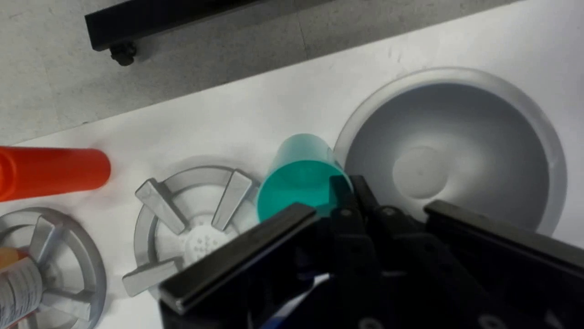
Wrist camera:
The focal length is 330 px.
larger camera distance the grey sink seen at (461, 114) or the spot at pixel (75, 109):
The spot at pixel (75, 109).
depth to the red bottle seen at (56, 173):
23.6 centimeters.
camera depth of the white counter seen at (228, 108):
27.3 centimeters.
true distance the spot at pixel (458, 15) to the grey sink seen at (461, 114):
52.9 centimeters.
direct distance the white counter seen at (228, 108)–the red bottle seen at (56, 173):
13.1 centimeters.
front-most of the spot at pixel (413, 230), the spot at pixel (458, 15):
The spot at pixel (413, 230).
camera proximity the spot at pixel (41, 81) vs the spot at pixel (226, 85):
The spot at pixel (226, 85).
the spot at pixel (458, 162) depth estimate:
27.1 centimeters.
